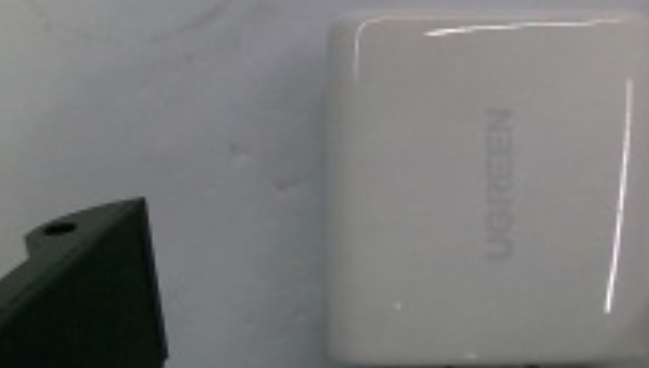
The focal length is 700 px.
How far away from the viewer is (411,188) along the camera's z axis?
98 mm

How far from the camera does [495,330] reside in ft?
0.31

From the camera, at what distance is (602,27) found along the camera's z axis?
96mm

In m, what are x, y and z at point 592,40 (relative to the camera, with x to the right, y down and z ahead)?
(0.038, -0.020, 0.096)

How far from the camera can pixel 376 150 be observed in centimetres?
9.9

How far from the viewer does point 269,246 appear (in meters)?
0.12

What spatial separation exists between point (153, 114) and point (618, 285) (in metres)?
0.08

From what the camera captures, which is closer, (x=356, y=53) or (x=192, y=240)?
(x=356, y=53)

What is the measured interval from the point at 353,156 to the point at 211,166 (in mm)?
34

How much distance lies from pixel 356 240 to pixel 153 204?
43 mm

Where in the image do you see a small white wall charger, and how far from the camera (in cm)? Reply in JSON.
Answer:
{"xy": [489, 208], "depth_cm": 9.6}

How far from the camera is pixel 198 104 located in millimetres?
125

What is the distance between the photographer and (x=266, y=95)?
0.12m

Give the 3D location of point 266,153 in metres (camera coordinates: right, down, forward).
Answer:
(-0.009, -0.005, 0.124)

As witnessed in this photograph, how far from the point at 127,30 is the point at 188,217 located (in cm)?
3.4

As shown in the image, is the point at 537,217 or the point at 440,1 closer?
the point at 537,217

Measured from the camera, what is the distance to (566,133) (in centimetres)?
9.6
